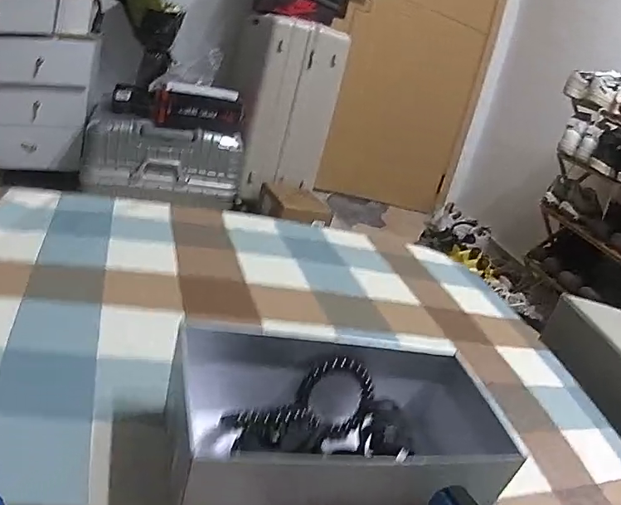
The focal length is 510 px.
Of the spot at pixel (411,167) and the spot at pixel (297,63), the one sitting further away is the spot at pixel (411,167).
From where the picture was taken, the spot at pixel (445,482) is about 0.2 meters away.
Along the optical axis, the spot at pixel (545,87) is offset behind the spot at pixel (217,138) by 0.6 meters.
The spot at pixel (250,10) has a depth from the camera of 2.0 meters.
